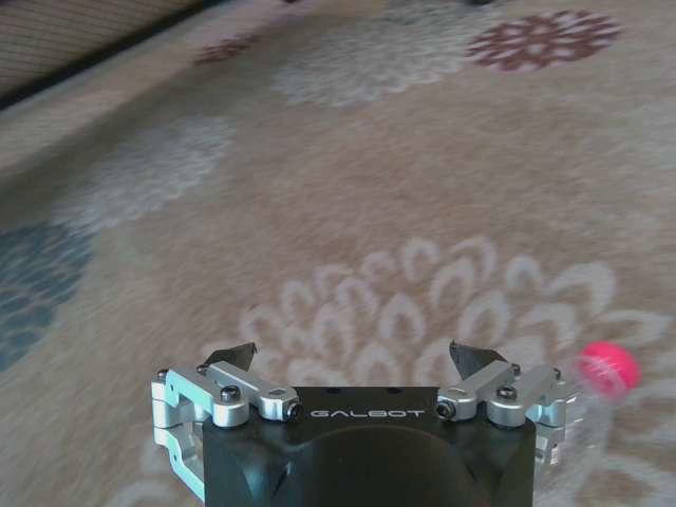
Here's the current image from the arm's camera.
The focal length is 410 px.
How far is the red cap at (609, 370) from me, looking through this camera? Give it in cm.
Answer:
24.4
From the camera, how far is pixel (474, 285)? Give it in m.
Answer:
0.361
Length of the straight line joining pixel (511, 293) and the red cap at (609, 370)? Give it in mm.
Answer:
109
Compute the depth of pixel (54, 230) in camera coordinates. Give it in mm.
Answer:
654
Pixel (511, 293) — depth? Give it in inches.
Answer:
13.6
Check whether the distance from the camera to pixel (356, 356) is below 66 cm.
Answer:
yes
